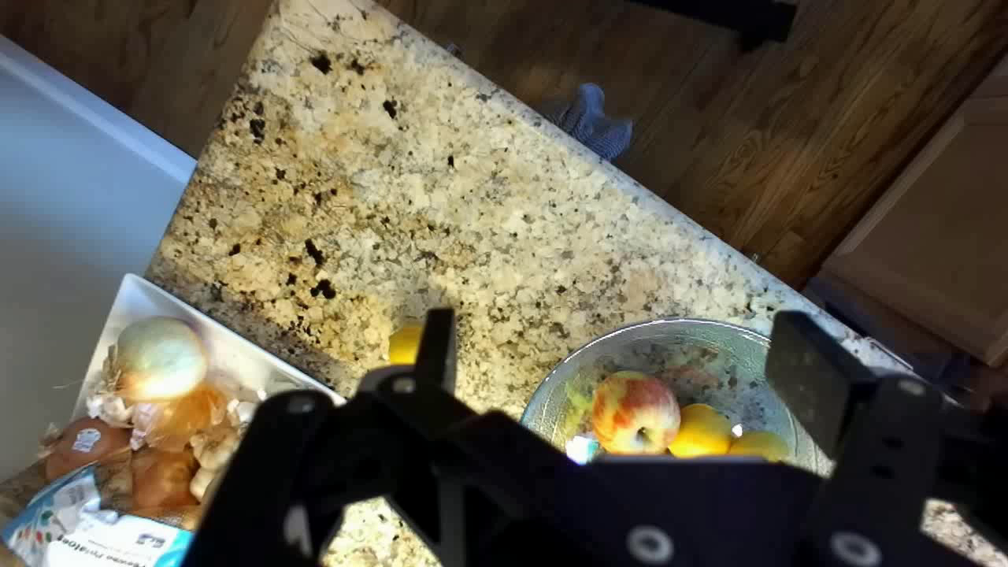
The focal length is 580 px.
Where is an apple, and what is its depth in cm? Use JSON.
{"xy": [635, 406], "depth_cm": 52.1}
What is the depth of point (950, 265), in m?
1.057
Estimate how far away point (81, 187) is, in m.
1.234
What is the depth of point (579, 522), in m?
0.072
